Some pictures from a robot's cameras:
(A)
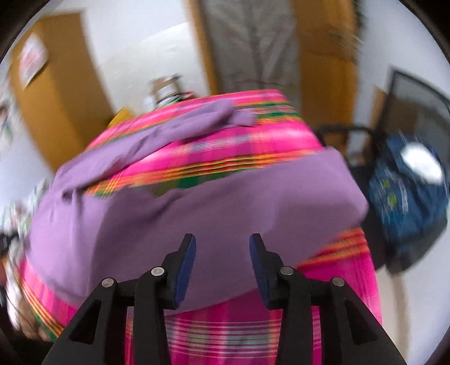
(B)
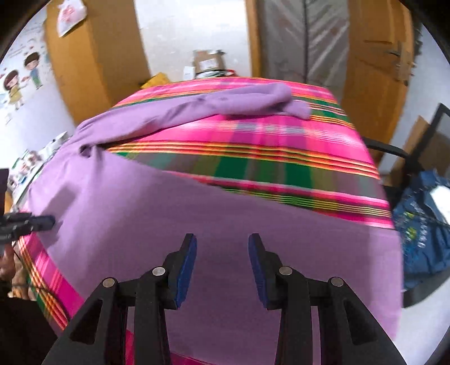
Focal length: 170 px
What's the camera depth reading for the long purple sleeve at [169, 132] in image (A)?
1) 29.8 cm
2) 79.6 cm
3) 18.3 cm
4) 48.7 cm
1)
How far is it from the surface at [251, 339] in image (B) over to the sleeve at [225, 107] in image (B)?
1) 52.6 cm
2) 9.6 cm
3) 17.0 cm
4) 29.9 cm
4)
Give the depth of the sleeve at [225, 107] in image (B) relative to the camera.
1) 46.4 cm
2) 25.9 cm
2)
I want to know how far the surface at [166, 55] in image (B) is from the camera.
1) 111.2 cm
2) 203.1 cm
1)
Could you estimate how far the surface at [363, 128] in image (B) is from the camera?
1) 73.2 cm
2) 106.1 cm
1)
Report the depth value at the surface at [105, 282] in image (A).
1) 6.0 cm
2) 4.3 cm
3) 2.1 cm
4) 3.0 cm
1)
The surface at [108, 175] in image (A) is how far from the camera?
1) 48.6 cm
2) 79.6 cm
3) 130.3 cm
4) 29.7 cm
4)
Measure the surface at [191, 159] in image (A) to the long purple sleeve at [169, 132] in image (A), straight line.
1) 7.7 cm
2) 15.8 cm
1)
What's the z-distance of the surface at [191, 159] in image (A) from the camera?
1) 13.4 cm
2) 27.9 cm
2)
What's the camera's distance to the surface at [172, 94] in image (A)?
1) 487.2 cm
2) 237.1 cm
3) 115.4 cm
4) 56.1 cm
3)
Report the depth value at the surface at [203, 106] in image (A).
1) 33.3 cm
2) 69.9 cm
1)
